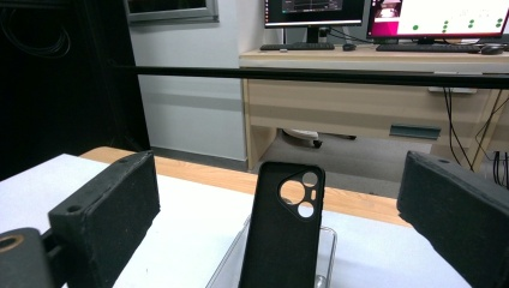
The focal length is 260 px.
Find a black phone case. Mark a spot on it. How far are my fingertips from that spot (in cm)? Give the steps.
Where the fingertips would meet: at (274, 163), depth ≈ 11.2 cm
Black phone case: at (283, 237), depth ≈ 28.7 cm
Forward = object depth - fingertip depth = 28.7 - 11.2 = 17.5 cm
Right of the fingertips ≈ 2.5 cm
Down from the fingertips ≈ 9.4 cm
Total distance = √(forward² + right² + down²) = √(17.5² + 2.5² + 9.4²) = 20.0 cm
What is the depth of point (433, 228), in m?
0.078
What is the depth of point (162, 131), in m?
1.893
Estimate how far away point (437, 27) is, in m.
1.338
